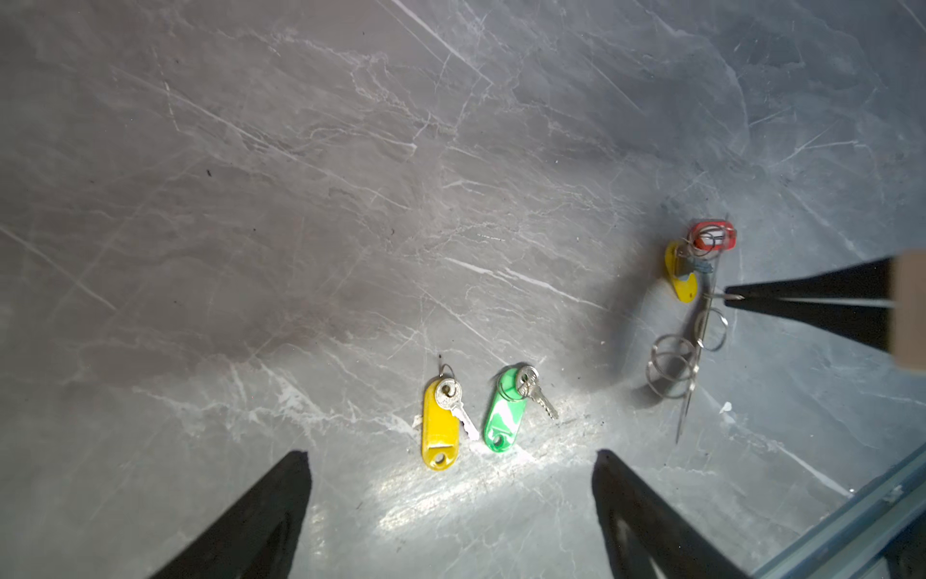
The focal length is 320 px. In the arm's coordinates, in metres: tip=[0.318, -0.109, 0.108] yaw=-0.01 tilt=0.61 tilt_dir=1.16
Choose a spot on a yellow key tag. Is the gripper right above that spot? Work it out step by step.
Yellow key tag: at (439, 423)
Spot straight below the gripper: (403, 393)
Error right in the image ≈ 0.021 m
Error up in the image ≈ -0.017 m
Image right, in the arm's axes = (cos(yaw), sin(yaw)) = (cos(-0.01), sin(-0.01)) = (1.000, -0.010)
Image up, in the arm's axes = (-sin(yaw), cos(yaw)) = (0.010, 1.000)
Move = error right × image right + error up × image up = 0.021 × (1.000, -0.010) + (-0.017) × (0.010, 1.000) = (0.021, -0.017) m
New position = tip + move = (0.318, -0.109) + (0.021, -0.017) = (0.339, -0.126) m
Distance to move = √(0.021² + (-0.017)²) = 0.027 m
Lined up (within 0.02 m)? 0.027 ≥ 0.02, so no
